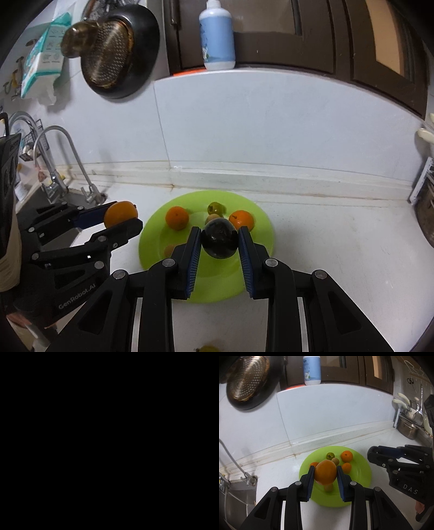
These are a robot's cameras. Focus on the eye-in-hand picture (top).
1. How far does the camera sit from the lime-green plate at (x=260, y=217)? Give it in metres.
0.276 m
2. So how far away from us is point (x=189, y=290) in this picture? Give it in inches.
2.5 in
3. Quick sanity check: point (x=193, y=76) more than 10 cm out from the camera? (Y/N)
Y
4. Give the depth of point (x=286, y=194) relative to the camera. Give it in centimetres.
34.3 cm
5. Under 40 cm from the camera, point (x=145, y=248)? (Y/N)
Y
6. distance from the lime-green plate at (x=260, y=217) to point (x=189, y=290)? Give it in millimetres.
228 mm
